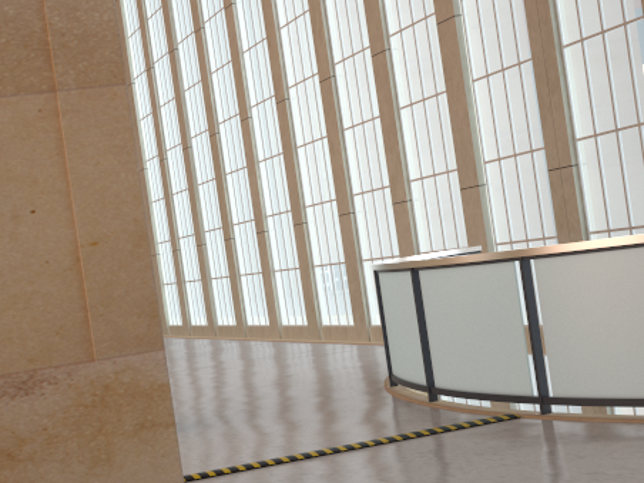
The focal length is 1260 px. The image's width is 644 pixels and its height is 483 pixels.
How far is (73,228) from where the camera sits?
9454 millimetres

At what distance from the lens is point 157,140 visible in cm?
4818

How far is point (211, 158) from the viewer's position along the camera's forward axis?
140ft

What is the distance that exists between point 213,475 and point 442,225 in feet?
54.4

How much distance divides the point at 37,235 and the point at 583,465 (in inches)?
189

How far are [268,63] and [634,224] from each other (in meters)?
17.0

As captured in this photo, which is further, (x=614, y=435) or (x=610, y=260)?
(x=610, y=260)

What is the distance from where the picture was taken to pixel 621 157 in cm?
2200

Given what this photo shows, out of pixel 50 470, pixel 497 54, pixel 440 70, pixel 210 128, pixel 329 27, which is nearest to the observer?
pixel 50 470

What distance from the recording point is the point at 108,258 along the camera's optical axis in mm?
9518

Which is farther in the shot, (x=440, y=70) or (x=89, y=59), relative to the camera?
(x=440, y=70)

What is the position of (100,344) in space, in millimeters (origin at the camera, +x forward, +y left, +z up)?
(9445, 1680, -778)

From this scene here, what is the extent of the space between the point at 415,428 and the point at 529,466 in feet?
10.3

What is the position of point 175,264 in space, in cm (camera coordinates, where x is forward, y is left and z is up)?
(4804, 560, -87)

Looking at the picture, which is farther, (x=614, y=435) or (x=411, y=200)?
(x=411, y=200)

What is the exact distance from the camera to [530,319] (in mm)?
13397

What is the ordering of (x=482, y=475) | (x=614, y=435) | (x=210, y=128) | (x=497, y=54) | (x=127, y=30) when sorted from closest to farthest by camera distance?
(x=482, y=475) → (x=614, y=435) → (x=497, y=54) → (x=210, y=128) → (x=127, y=30)

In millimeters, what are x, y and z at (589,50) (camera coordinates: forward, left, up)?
(22506, -4584, 3293)

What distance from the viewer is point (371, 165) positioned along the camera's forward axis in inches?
1229

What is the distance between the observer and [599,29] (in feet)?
72.8

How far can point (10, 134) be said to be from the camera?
30.6 feet

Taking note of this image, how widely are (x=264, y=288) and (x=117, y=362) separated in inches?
1166

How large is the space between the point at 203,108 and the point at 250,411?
87.1ft
